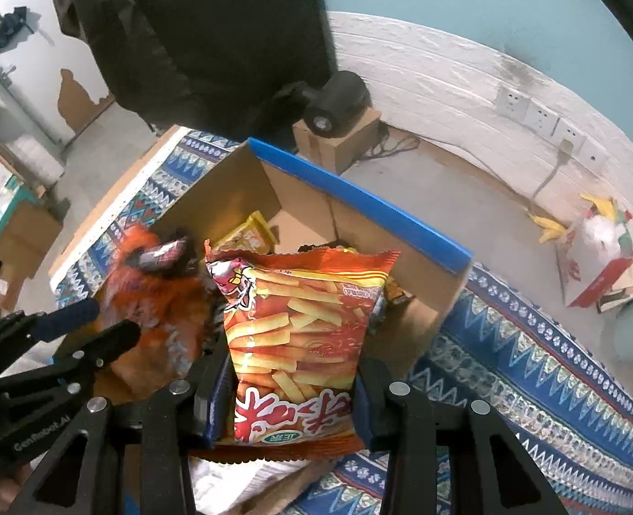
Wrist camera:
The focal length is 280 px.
Which has the lower depth value, point (399, 51) or point (461, 394)? Looks like point (461, 394).
Does point (344, 420) appear deeper in the image than point (133, 124)? (yes/no) no
Taking point (88, 267) as the reference, how far behind it is point (118, 75) in depth? My estimate is 10.8 cm.
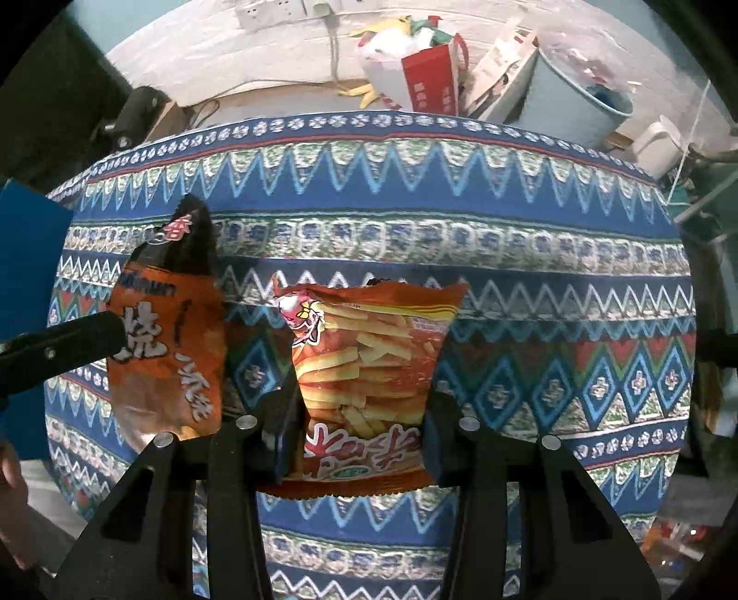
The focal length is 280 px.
Which has the lower depth value, point (175, 315) or point (214, 303)? Looks like point (175, 315).
Does point (209, 315) appear deeper in the image than point (145, 175)? (yes/no) no
Taking point (286, 399) as the reference, how far behind it is point (463, 226) in depth? My estimate is 6.6 cm.
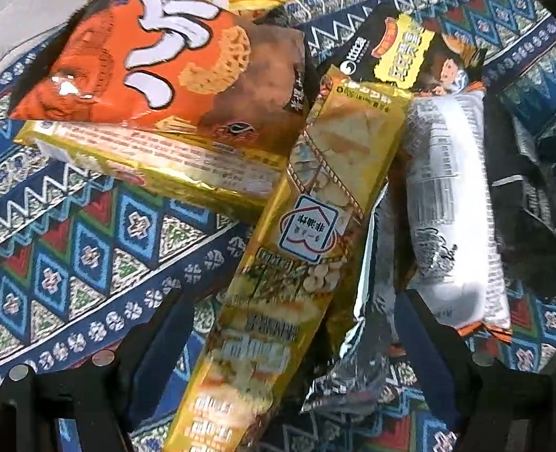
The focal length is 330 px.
Which has the lower depth value, point (119, 267) or point (493, 40)? Looks like point (119, 267).
Does point (168, 204) appear deeper in the image than point (462, 175)? (yes/no) yes
Taking point (482, 418) as the reference, how far behind it is point (480, 117) in depth? My estimate is 9.0 cm.
